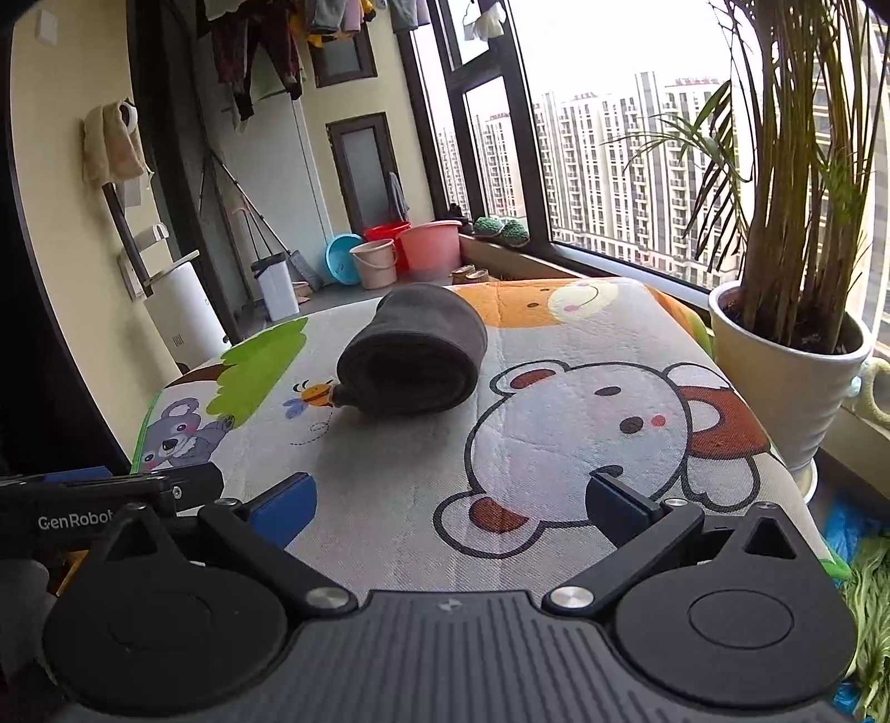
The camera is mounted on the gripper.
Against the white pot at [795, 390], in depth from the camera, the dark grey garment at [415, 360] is closer.
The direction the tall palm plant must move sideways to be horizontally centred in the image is left.
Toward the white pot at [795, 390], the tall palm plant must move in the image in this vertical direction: down.
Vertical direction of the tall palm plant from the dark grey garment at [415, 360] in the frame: up
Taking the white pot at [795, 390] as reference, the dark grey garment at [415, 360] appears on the left side in the photo.
